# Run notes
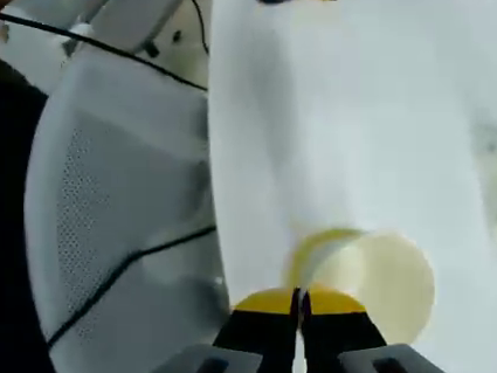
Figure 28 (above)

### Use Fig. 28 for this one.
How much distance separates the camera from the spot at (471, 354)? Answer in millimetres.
155 mm

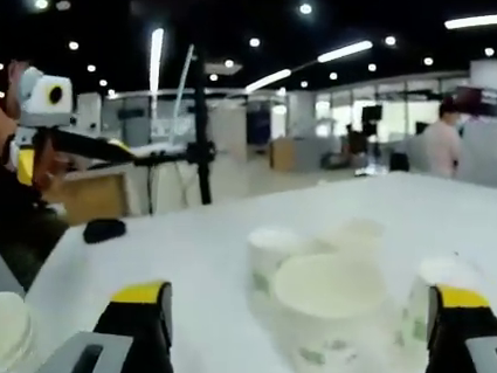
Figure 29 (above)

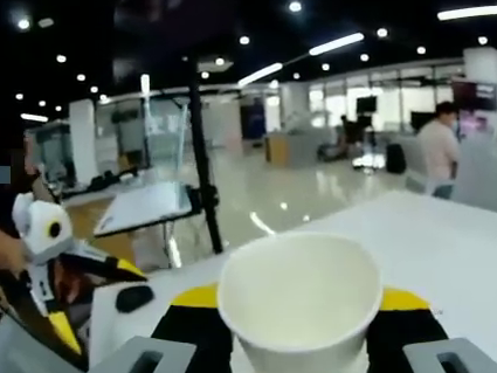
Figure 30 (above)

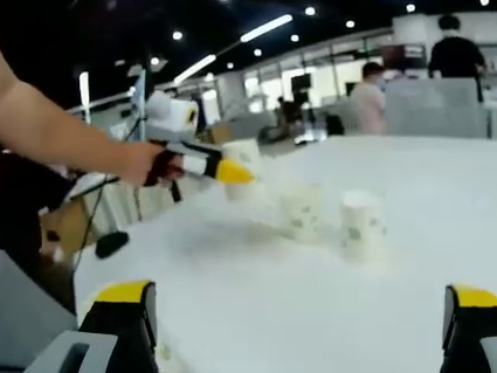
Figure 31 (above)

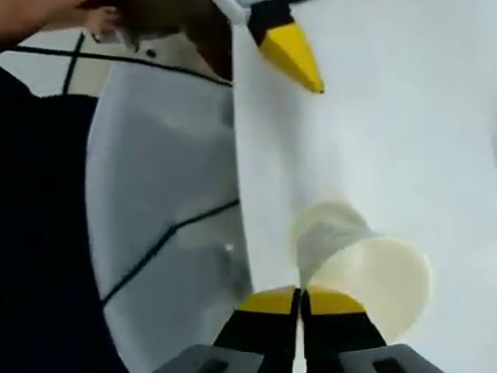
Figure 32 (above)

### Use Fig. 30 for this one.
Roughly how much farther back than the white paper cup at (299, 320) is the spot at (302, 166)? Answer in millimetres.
5403 mm

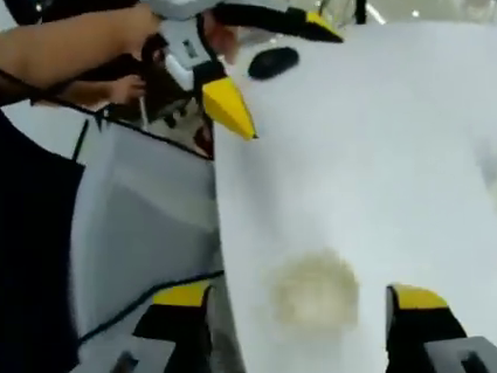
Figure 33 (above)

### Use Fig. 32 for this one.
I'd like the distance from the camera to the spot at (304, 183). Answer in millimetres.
301 mm

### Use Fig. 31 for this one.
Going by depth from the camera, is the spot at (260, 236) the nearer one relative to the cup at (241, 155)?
No

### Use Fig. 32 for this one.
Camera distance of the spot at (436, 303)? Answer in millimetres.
241 mm

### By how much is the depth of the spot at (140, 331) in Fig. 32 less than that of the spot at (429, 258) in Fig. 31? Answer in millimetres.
34 mm

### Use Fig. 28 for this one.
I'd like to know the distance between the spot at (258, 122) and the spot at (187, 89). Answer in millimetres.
99 mm

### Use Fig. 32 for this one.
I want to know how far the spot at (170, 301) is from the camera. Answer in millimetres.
250 mm

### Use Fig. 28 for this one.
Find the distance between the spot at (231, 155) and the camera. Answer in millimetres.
264 mm

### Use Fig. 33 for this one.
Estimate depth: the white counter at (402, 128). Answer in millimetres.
308 mm

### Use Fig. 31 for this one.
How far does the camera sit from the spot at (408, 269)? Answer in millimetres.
250 mm

